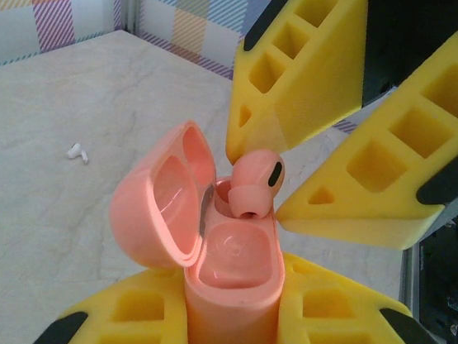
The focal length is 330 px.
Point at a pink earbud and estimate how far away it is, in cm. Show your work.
Pixel: (258, 174)
Opposite edges: (231, 179), (279, 188)
Apparent size = sqrt((279 - 231)**2 + (188 - 179)**2) = 49 px
Actual size ~ 1.4 cm
Distance = focal length * actual size / apparent size = 330 * 1.4 / 49 = 9.4 cm
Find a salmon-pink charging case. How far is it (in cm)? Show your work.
Pixel: (172, 217)
Opposite edges: (146, 157), (272, 335)
Apparent size = sqrt((272 - 146)**2 + (335 - 157)**2) = 218 px
Actual size ~ 4.5 cm
Distance = focal length * actual size / apparent size = 330 * 4.5 / 218 = 6.8 cm
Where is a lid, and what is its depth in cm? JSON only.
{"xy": [155, 234], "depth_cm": 5.5}
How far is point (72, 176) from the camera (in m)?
0.413
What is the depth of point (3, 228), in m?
0.339
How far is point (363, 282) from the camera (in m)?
0.390
